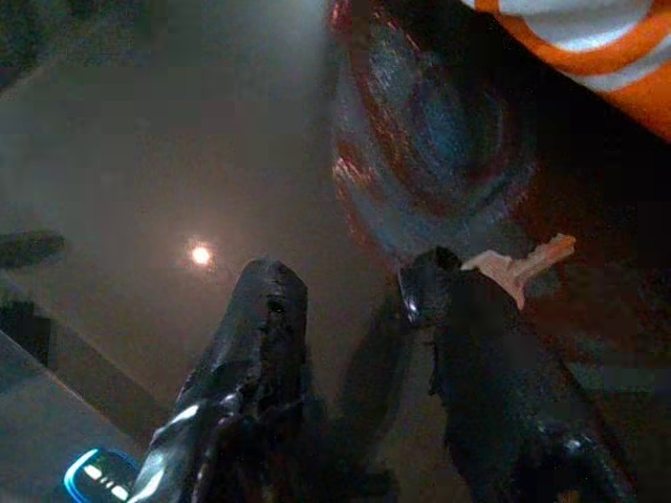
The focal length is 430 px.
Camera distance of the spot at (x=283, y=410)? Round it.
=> 7 centimetres
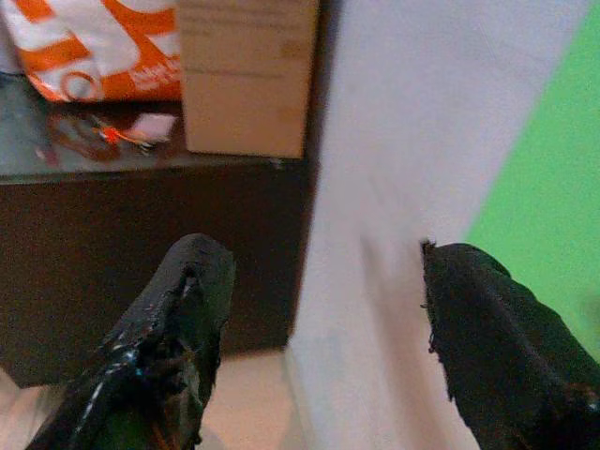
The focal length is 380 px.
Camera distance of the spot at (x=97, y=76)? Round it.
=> 63 centimetres
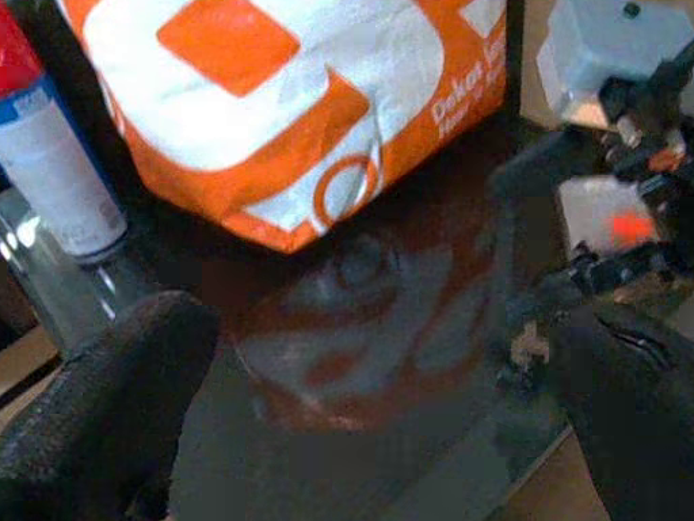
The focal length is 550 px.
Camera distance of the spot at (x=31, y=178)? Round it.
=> 41 centimetres
